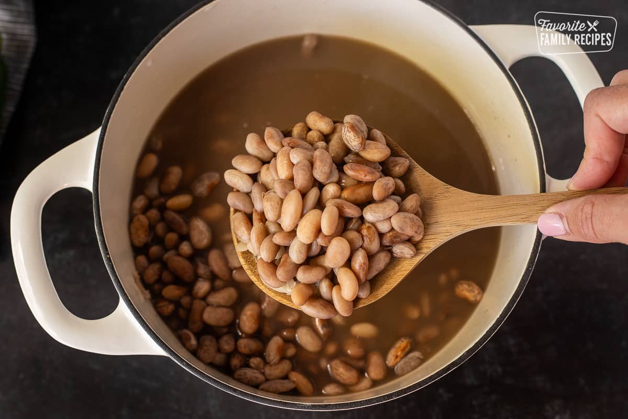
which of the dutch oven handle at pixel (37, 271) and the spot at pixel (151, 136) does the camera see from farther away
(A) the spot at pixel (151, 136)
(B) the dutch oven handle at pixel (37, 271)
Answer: A
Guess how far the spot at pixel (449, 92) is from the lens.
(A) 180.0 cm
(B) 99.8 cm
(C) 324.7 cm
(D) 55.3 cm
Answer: D
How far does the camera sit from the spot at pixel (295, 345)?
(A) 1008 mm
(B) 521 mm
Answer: B
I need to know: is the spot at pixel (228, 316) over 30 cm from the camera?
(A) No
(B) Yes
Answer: B
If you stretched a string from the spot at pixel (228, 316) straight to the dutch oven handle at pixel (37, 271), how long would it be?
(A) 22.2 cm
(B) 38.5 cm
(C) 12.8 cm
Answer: C
